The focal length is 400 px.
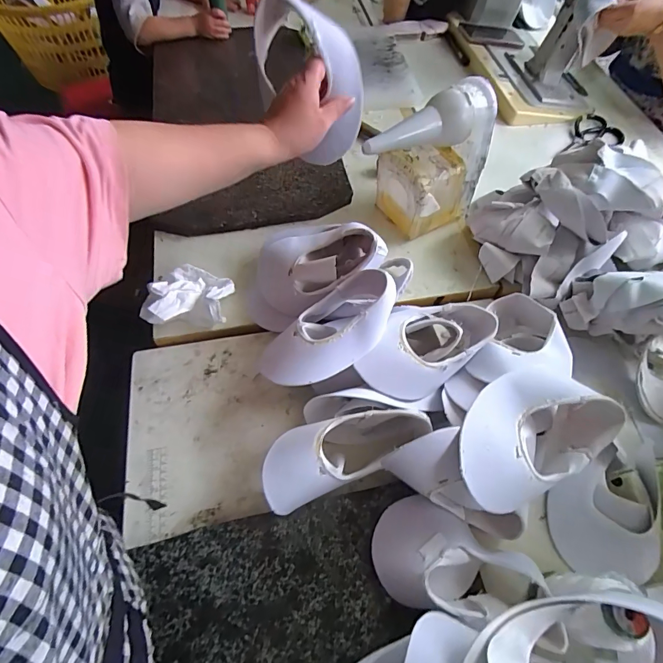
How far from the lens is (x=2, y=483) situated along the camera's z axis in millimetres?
189

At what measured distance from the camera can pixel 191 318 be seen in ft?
1.91

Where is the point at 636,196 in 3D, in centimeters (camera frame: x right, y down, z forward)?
(43.5, -19.3, 57.6)

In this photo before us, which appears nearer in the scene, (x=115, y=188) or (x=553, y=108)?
(x=115, y=188)

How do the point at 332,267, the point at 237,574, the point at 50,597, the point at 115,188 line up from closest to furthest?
the point at 50,597 → the point at 115,188 → the point at 237,574 → the point at 332,267

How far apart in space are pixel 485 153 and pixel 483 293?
0.673ft

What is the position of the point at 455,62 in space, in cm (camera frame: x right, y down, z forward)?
(29.1, -63.3, 95.3)

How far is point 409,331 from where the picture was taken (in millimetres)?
522

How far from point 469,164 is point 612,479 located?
1.532ft

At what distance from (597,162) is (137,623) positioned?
0.77 metres

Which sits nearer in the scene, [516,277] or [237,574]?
[237,574]

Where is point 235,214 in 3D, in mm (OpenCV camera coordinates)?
(-159, -194, 672)

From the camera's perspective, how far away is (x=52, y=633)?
0.20m

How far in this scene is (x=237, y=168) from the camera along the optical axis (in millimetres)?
450

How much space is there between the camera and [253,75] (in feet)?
3.09

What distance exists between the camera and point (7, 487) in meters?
0.19

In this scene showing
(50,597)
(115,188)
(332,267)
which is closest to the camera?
(50,597)

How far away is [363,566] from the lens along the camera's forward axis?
1.414 feet

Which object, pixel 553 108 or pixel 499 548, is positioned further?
pixel 553 108

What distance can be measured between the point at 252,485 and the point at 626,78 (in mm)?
1187

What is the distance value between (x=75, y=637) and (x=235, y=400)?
31.5 centimetres

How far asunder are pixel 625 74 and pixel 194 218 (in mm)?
1031

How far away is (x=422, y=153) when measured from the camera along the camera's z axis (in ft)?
1.97
